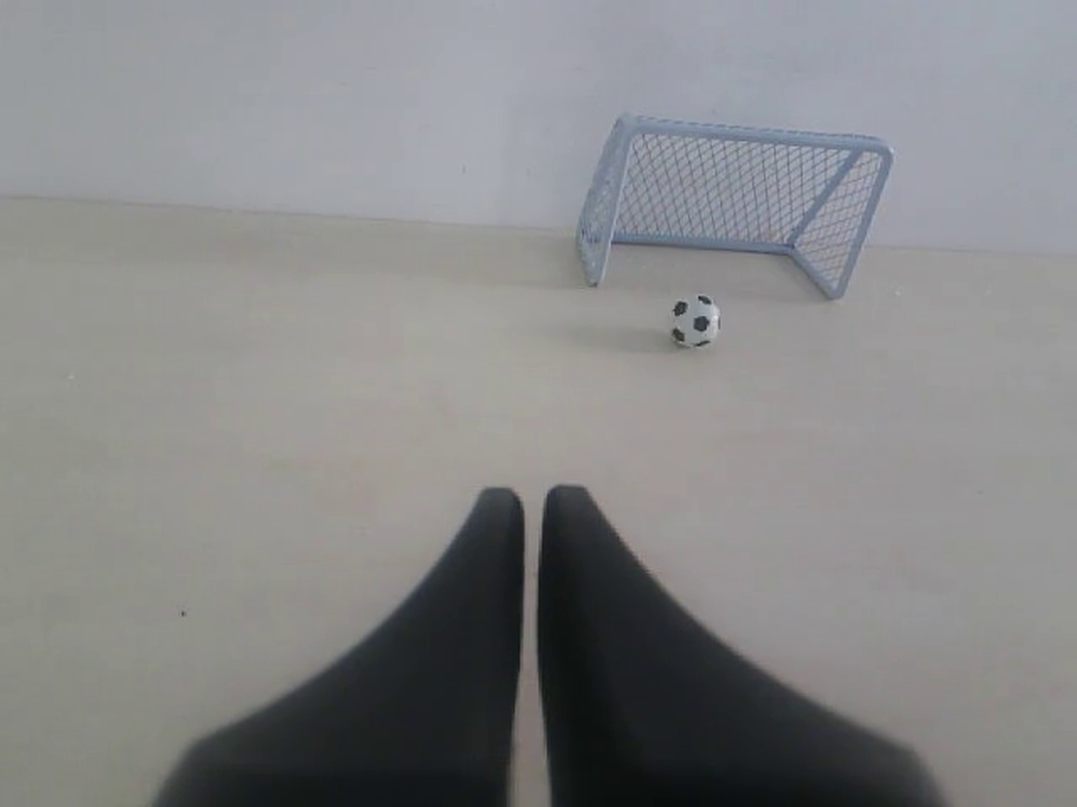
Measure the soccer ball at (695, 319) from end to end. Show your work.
Actual size ≈ 3.4 cm
Edge pixels: (695, 295), (695, 347)
Apparent size = 347 − 295 = 52 px
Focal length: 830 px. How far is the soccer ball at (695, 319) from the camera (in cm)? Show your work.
Depth = focal length × actual size / apparent size = 830 × 3.4 / 52 = 54.3 cm
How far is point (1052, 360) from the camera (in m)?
0.61
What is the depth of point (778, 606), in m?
0.37
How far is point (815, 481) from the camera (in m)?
0.45
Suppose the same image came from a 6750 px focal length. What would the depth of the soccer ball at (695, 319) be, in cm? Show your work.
Depth = focal length × actual size / apparent size = 6750 × 3.4 / 52 = 441.3 cm
